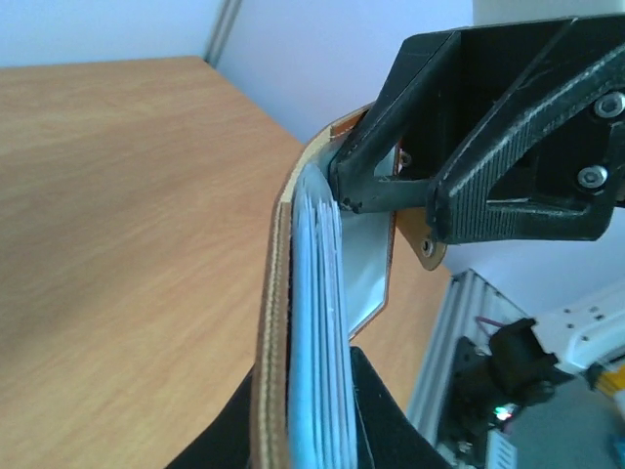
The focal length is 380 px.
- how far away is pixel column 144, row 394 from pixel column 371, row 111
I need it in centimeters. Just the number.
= 33.0
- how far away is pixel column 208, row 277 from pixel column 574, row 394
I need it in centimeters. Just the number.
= 68.1
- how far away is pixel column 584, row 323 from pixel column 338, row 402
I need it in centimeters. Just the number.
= 47.0
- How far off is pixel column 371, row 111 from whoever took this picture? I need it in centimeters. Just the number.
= 12.3
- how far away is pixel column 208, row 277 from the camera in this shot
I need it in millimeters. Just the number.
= 459
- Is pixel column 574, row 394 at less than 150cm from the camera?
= yep
